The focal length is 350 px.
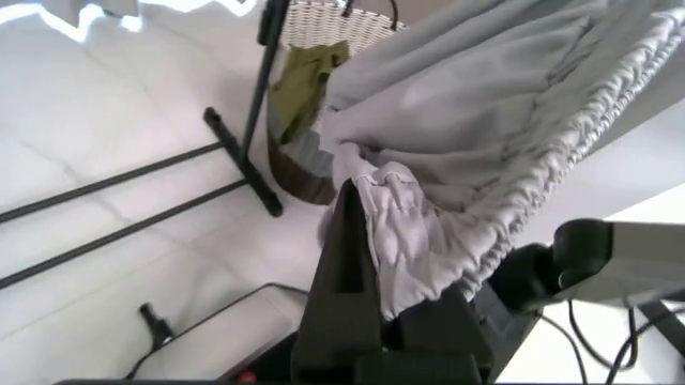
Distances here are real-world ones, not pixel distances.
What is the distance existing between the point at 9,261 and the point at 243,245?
49.3 cm

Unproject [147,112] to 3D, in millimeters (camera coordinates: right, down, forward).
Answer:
(-587, -251, 1039)

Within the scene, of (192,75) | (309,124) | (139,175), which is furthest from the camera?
(192,75)

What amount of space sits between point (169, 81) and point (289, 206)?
580 millimetres

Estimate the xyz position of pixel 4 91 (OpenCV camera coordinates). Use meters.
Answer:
(-0.891, -0.276, 0.905)

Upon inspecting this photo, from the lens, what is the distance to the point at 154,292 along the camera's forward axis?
81.1 centimetres

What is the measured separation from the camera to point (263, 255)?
0.96 meters

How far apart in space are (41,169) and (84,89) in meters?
0.28

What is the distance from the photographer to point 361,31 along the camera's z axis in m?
0.92

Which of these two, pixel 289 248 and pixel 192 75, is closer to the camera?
pixel 289 248

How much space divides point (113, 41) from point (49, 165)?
497mm

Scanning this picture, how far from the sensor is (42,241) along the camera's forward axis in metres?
0.77

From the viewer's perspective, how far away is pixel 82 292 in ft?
2.48

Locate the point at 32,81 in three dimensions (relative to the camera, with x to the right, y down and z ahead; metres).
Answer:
(-0.855, -0.316, 0.945)

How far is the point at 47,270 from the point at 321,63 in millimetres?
740

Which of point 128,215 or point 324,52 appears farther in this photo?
point 128,215

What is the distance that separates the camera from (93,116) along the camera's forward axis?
96.9 centimetres

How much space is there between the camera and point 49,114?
3.024ft

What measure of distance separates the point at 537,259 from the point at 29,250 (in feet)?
3.27

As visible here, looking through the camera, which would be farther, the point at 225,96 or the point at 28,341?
the point at 225,96

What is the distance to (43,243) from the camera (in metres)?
0.77

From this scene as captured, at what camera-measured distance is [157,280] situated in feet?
2.71

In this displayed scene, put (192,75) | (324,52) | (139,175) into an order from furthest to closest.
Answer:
(192,75), (139,175), (324,52)
